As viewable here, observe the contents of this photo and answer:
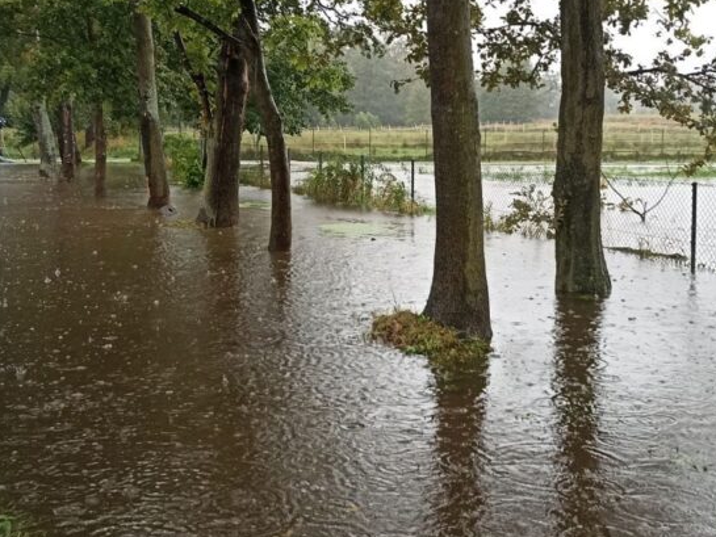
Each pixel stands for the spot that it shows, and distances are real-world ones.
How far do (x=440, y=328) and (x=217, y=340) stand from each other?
2.07 metres

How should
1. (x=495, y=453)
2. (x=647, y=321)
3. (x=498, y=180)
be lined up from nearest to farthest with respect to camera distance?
(x=495, y=453)
(x=647, y=321)
(x=498, y=180)

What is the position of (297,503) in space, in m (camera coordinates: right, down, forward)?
(-0.31, 1.22, 4.95)

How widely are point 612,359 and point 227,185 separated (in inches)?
417

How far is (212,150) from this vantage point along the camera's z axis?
17355 millimetres

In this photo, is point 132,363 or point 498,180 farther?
point 498,180

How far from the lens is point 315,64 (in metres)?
15.9

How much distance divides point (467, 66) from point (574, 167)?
10.8 feet

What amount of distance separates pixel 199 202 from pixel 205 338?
1501 cm

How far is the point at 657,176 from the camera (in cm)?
3380

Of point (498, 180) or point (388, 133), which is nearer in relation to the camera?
point (498, 180)

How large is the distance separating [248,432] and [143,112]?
49.9 feet

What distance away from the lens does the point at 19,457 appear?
5.56 meters

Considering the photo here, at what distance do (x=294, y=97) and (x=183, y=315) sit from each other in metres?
15.2

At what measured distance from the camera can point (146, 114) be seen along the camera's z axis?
20.1 meters

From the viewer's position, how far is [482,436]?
6.07m

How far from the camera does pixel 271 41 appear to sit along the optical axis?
15.3m

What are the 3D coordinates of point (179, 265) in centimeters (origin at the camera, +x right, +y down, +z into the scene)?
(-251, -5, 1297)

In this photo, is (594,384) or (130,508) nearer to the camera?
(130,508)

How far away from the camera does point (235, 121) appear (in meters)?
16.6

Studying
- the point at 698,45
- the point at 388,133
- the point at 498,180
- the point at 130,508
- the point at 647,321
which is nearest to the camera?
the point at 130,508

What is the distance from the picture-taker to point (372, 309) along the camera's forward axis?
399 inches

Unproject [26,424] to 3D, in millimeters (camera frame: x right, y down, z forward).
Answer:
(-2166, 1011, 6175)
